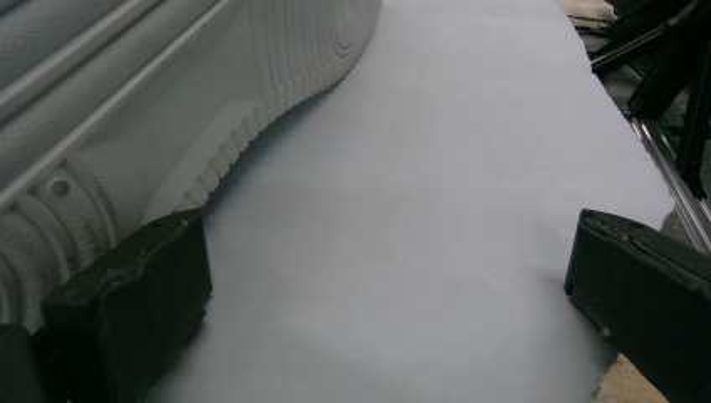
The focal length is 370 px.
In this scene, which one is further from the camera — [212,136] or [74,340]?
[212,136]

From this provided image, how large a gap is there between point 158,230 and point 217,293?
33 mm

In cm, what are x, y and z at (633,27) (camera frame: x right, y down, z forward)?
(89.7, -55.9, 116.7)

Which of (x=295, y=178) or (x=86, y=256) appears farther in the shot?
(x=295, y=178)

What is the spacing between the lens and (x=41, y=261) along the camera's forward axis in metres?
0.063

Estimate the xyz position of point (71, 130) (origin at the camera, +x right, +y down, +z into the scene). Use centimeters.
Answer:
(-4.8, -1.2, 6.2)

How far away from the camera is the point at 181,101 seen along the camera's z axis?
0.276ft

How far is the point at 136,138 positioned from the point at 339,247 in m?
0.057

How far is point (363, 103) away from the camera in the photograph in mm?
151

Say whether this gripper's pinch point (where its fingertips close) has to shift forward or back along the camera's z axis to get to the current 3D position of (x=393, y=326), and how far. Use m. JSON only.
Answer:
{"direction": "back", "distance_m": 0.022}

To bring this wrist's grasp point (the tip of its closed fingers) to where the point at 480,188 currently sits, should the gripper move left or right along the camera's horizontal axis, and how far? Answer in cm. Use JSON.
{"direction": "right", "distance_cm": 3.3}

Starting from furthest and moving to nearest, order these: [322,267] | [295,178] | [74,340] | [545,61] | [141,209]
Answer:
[545,61] → [295,178] → [322,267] → [141,209] → [74,340]

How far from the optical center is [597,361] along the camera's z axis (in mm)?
85

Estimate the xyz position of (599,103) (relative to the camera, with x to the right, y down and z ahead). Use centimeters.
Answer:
(10.2, -4.1, 15.1)

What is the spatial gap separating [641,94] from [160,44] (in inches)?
57.28

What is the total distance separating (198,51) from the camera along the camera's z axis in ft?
0.274

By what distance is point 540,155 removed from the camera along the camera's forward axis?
0.428 ft

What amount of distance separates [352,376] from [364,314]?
15mm

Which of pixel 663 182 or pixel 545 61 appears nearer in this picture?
pixel 663 182

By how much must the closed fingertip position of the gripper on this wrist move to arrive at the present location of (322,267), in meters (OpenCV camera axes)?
(-0.018, 0.012, -0.011)

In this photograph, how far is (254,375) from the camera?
8.3cm

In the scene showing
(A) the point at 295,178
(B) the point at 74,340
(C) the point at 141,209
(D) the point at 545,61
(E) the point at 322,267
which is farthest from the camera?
(D) the point at 545,61

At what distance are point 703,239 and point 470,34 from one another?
1.040 metres

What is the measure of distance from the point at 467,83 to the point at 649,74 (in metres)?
1.310

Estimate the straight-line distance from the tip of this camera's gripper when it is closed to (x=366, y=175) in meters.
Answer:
0.020

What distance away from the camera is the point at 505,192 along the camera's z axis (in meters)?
0.119

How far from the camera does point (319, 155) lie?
5.14 inches
